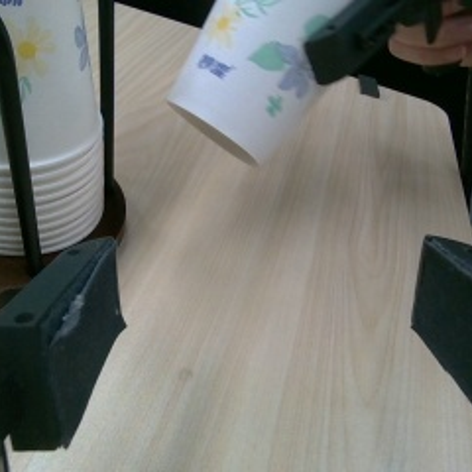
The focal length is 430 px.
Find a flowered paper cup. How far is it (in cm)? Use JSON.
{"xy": [244, 91], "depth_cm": 17.2}
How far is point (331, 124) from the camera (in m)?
0.382
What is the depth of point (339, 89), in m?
0.443
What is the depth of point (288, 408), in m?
0.183
